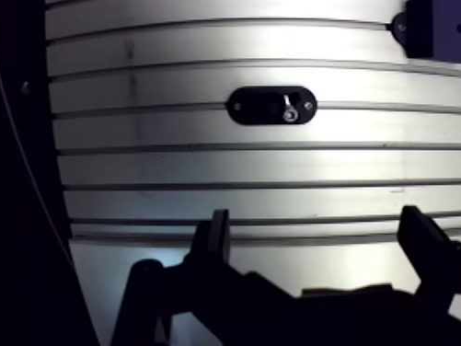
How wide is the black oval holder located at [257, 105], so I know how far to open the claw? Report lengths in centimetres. Approximately 4.5 cm.
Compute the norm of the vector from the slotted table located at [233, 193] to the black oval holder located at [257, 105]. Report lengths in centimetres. Approximately 11.7 cm.
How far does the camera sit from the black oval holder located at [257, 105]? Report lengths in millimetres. Approximately 397 mm.
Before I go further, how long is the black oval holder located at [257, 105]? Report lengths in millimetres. Approximately 106 mm.
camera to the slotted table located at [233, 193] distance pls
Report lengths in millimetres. Approximately 445 mm.
